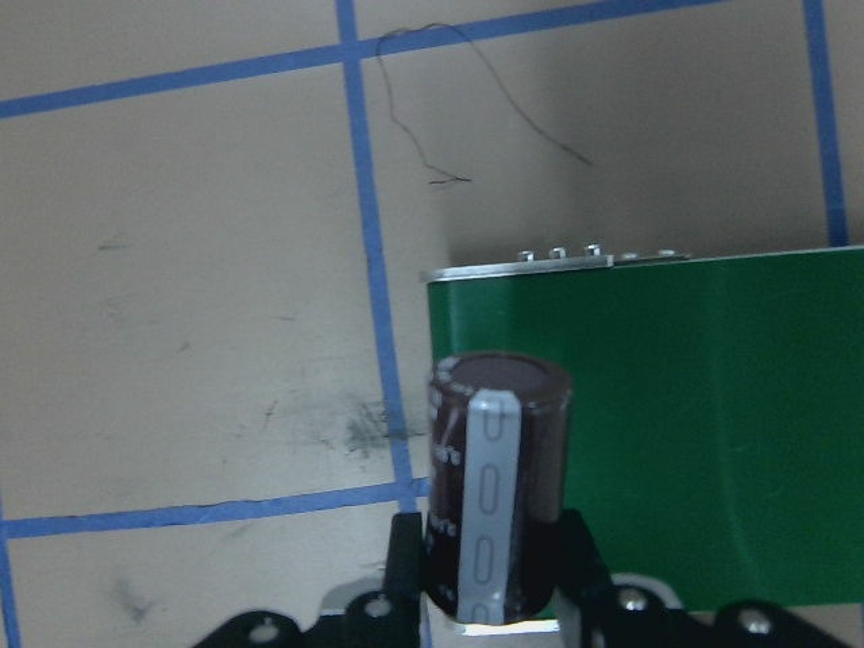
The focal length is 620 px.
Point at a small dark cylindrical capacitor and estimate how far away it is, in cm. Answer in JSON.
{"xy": [500, 404], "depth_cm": 13.1}
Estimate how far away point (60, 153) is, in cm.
35.3
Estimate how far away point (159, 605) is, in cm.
36.0
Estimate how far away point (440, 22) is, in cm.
33.6
